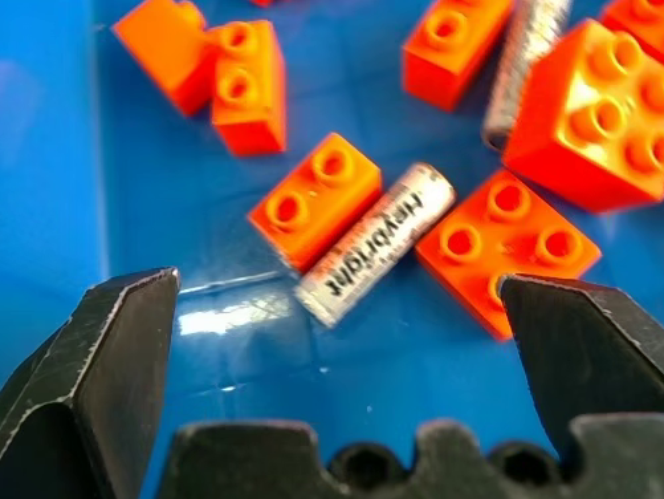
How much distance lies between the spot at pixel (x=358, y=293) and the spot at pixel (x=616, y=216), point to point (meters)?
0.068 meters

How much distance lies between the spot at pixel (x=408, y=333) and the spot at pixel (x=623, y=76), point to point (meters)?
0.074 meters

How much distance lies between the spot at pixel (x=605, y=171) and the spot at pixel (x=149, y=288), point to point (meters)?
0.098 meters

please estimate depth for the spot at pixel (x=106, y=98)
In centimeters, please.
16.1 centimeters

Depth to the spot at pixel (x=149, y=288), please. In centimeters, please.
8.4 centimeters

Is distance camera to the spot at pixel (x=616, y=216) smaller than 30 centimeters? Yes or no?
yes

